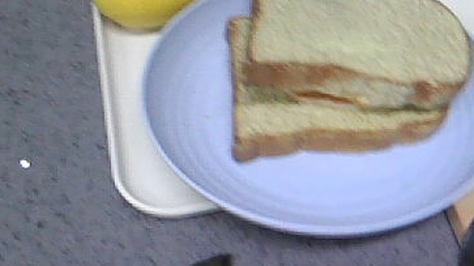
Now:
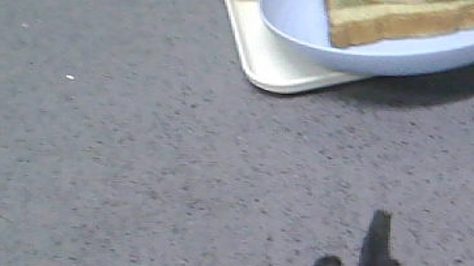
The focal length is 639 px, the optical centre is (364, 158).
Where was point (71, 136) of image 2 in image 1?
out of view
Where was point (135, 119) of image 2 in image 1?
out of view
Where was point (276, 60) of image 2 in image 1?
[156, 150]
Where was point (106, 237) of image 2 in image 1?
out of view
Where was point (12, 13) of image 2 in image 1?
out of view
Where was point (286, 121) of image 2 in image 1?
out of view
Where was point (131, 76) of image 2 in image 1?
out of view
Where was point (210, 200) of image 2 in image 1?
out of view
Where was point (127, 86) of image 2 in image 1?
out of view
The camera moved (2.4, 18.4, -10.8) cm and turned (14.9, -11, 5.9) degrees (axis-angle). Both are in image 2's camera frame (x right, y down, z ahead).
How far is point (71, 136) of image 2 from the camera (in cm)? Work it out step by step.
Same point in image 1: out of view, so can't triangulate
Depth: about 44.8 cm
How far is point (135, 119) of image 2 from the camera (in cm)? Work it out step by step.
Same point in image 1: out of view, so can't triangulate
Depth: about 45.8 cm
